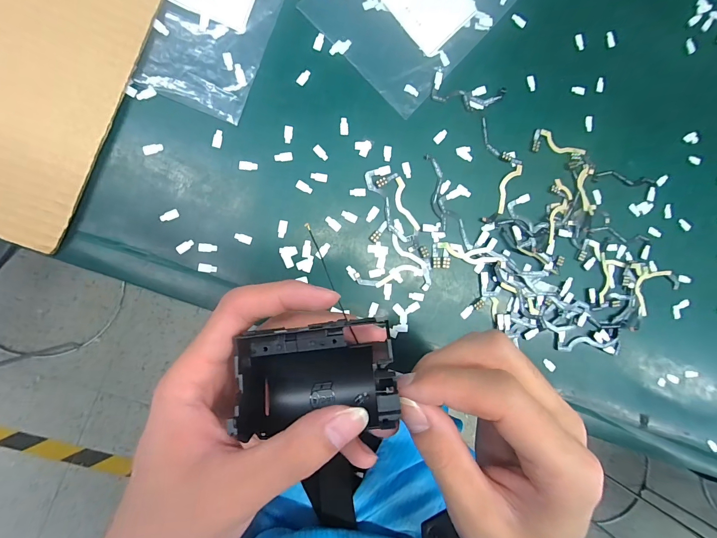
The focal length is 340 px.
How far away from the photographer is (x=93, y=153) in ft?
0.640

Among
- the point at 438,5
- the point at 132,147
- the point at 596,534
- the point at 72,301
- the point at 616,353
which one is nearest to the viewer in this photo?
the point at 132,147

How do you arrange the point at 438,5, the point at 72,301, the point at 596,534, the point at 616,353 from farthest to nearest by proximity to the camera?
1. the point at 596,534
2. the point at 72,301
3. the point at 616,353
4. the point at 438,5

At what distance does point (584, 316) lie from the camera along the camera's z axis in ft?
0.832

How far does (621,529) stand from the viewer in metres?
1.173

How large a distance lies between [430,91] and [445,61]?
2.5 centimetres

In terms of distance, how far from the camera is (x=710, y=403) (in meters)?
0.273

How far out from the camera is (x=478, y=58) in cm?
24.1

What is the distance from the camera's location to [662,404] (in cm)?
26.8

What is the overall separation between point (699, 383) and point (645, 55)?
0.262 m

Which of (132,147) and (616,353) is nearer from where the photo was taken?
(132,147)

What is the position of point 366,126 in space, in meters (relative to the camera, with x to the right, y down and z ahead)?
(0.005, -0.096, 0.229)

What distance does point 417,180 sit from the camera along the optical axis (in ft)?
0.769

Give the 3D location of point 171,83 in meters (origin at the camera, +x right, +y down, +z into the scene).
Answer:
(-0.114, -0.113, 0.207)

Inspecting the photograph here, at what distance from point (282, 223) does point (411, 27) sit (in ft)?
0.518

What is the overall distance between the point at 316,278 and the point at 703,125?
1.074 ft

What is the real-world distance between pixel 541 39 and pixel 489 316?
206 mm

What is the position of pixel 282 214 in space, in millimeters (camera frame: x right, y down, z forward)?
(-49, -35, 220)

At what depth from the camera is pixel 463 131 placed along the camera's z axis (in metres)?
0.240

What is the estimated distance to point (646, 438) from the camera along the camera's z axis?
0.263 m

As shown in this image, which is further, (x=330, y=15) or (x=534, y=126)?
(x=534, y=126)

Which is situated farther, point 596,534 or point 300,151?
point 596,534

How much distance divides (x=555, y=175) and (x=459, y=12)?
0.132 meters
